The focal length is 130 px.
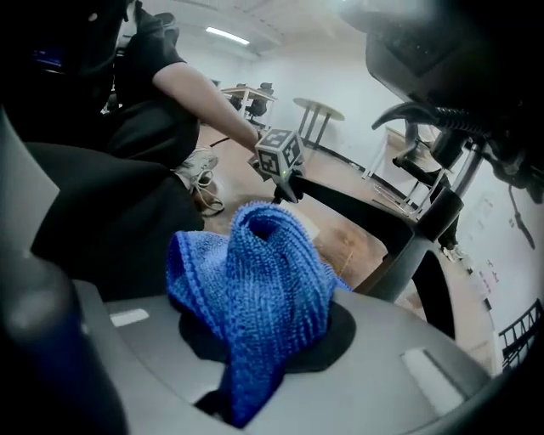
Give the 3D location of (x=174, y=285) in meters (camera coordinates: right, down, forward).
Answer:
(-0.057, 0.043, 0.061)

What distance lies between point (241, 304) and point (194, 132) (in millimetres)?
339

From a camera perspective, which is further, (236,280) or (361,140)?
(361,140)

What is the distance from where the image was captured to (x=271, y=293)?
0.06m

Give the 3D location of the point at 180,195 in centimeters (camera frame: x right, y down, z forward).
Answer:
(-16.0, -3.2, 20.4)

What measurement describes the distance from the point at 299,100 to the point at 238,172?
2.38 meters

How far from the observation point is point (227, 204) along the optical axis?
13.04 inches

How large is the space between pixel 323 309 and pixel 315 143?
2933mm

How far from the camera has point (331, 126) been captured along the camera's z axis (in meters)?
2.16

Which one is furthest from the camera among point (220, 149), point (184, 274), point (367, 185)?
point (367, 185)

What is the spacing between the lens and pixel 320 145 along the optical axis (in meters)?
2.45

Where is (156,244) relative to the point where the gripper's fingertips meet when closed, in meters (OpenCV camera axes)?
(-0.148, -0.011, 0.035)

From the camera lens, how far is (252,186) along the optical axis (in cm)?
44.0

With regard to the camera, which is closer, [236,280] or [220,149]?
[236,280]

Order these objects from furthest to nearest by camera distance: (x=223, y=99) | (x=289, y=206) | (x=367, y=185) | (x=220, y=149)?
(x=367, y=185) > (x=220, y=149) > (x=289, y=206) > (x=223, y=99)

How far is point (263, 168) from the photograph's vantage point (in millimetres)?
287

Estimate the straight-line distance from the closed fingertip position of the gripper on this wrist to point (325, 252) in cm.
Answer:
23.0

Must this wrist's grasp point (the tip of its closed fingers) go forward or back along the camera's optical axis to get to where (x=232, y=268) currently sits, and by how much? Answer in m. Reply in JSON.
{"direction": "back", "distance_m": 0.041}

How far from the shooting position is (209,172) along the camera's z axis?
15.82 inches

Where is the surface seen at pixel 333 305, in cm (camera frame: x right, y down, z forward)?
(3.7, 5.3, 6.1)

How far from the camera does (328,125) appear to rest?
7.160ft

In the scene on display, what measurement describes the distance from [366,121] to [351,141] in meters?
0.50

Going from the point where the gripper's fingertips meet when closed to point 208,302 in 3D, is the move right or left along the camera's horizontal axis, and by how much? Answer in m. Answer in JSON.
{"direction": "left", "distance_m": 0.024}

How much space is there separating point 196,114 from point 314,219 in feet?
1.36

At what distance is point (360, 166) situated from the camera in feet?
6.91

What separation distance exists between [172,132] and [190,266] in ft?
0.86
